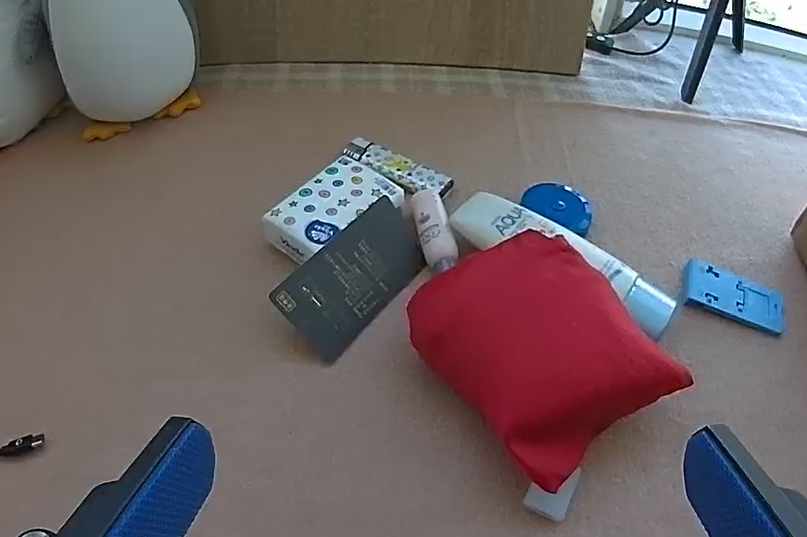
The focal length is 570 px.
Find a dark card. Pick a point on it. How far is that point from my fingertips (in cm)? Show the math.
Where the fingertips would meet: at (450, 405), depth ≈ 13.1 cm
Dark card: at (346, 290), depth ≈ 31.2 cm
Forward = object depth − fingertip depth = 31.2 − 13.1 = 18.1 cm
Right of the fingertips ≈ -5.7 cm
Down from the fingertips ≈ -1.6 cm
Distance = √(forward² + right² + down²) = √(18.1² + (-5.7)² + (-1.6)²) = 19.0 cm
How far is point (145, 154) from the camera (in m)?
0.390
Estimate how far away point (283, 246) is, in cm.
32.7
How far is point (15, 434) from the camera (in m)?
0.237
